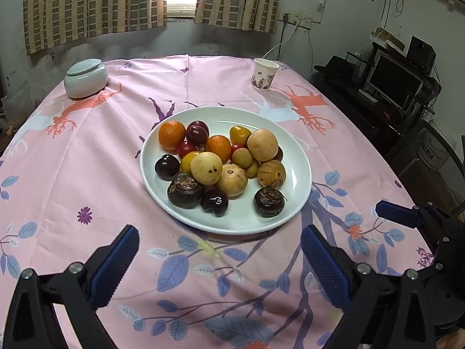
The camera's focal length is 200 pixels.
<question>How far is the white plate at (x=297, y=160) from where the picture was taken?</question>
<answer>about 0.315 metres</answer>
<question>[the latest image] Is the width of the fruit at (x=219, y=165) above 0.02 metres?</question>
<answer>yes</answer>
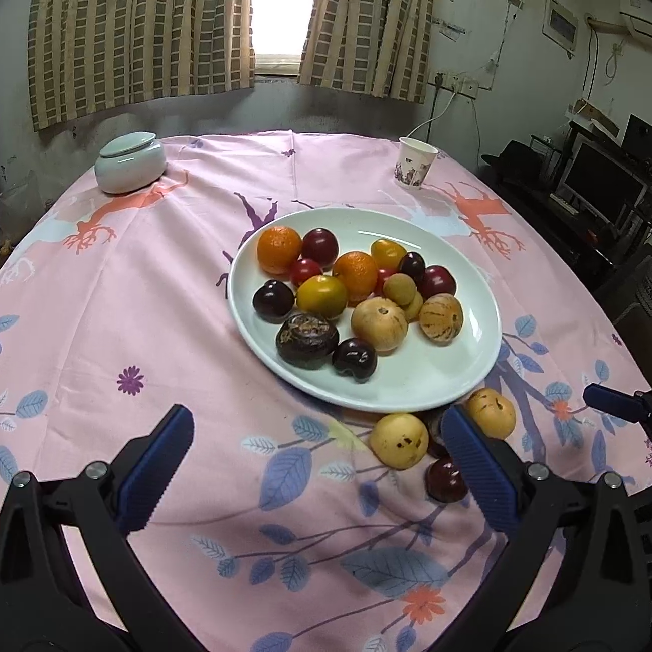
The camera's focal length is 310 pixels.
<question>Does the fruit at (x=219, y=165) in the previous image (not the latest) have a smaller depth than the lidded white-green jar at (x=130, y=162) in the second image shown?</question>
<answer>yes</answer>
